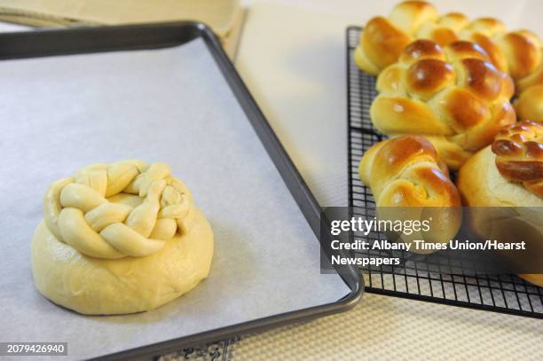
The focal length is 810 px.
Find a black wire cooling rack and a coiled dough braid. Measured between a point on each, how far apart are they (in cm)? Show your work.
Black wire cooling rack: at (419, 266), depth ≈ 86.2 cm
Coiled dough braid: at (118, 208), depth ≈ 76.7 cm
Gap in the image plane ≈ 30.8 cm
Depth gap = 86.2 - 76.7 = 9.5 cm
Total distance = √(gap in the image plane² + depth gap²) = √(30.8² + 9.5²) = 32.2 cm
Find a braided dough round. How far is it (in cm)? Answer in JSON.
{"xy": [119, 239], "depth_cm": 75.3}
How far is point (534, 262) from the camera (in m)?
0.850
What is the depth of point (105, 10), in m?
1.216
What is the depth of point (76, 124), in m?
1.005
